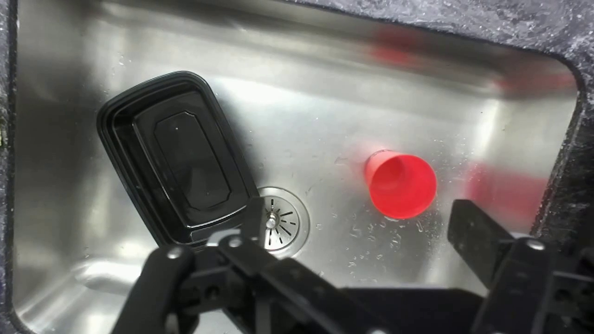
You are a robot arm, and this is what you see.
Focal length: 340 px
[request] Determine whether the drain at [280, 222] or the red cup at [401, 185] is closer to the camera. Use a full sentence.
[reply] In the comparison between the drain at [280, 222] and the red cup at [401, 185], the closer to the camera is the red cup.
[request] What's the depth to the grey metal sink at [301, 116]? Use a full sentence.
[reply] The grey metal sink at [301, 116] is at a depth of 444 millimeters.
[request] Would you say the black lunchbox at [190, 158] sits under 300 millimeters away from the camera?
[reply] No
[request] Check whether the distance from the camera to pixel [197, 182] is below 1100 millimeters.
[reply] Yes
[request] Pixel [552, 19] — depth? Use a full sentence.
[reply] Along the camera's viewing axis, pixel [552, 19] is 286 millimeters out.
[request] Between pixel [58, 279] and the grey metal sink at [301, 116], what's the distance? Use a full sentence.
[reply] The direct distance between pixel [58, 279] and the grey metal sink at [301, 116] works out to 391 millimeters.
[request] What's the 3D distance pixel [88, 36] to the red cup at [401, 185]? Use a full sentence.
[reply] The estimated distance from the red cup at [401, 185] to pixel [88, 36] is 415 millimeters.
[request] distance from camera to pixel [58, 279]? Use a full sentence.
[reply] The distance between the lens and pixel [58, 279] is 457 millimeters.
